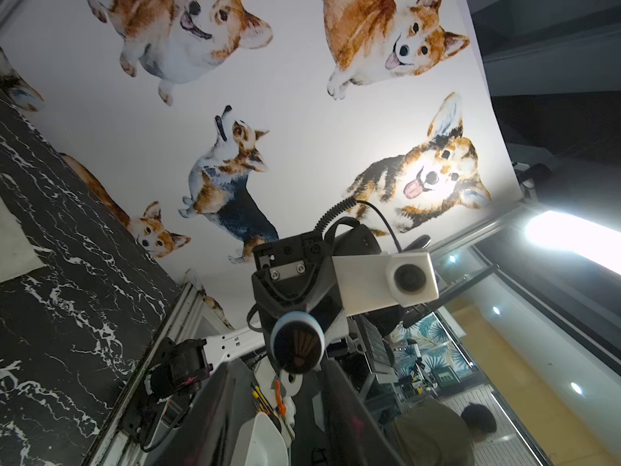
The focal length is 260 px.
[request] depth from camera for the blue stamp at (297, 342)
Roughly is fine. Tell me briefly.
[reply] Estimated at 0.14 meters.
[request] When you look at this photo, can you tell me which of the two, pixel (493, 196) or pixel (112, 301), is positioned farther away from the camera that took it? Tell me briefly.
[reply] Farther: pixel (493, 196)
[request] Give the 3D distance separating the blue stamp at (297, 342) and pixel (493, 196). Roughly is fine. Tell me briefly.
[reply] Around 0.74 meters, point to point.
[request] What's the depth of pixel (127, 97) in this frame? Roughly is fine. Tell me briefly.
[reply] 0.57 meters, roughly.
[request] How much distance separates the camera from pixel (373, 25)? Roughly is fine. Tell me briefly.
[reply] The camera is 0.56 meters from pixel (373, 25).
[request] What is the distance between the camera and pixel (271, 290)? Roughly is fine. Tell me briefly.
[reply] Roughly 0.19 meters.
